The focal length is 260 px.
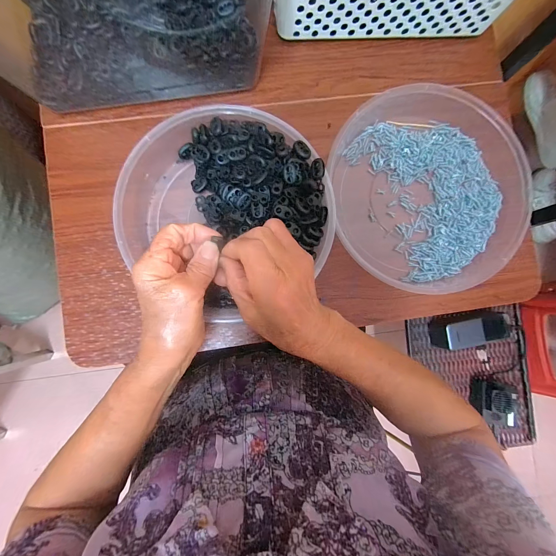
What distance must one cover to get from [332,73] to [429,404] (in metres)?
0.394

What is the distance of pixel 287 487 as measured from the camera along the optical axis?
199 mm

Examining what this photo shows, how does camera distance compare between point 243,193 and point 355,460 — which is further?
point 243,193

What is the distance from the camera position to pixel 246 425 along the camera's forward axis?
9.65 inches

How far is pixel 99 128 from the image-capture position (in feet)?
1.014

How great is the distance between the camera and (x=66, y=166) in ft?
0.986

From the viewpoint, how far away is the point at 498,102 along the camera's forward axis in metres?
0.828

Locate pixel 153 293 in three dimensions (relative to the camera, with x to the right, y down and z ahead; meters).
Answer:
(-0.095, 0.012, 0.196)

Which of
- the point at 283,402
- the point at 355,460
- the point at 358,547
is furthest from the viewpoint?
the point at 283,402

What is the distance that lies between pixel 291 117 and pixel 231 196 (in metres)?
0.137

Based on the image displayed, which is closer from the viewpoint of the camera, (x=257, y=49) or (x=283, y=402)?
(x=283, y=402)

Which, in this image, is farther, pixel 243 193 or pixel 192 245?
pixel 243 193

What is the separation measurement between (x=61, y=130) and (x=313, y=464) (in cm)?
43.3

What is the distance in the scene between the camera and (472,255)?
1.086ft

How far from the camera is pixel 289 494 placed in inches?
7.69

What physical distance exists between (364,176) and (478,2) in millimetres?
219

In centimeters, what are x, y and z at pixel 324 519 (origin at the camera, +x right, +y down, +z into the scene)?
(3.1, 16.5, 17.3)

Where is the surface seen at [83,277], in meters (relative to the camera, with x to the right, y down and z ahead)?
(-0.225, 0.000, 0.298)

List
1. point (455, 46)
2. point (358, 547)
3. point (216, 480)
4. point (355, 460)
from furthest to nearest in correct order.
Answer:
1. point (455, 46)
2. point (355, 460)
3. point (216, 480)
4. point (358, 547)

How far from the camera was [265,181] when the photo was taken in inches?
11.33

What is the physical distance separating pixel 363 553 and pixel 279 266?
0.191 m

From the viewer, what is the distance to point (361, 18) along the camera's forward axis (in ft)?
1.045

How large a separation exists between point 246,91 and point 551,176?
113.9 cm
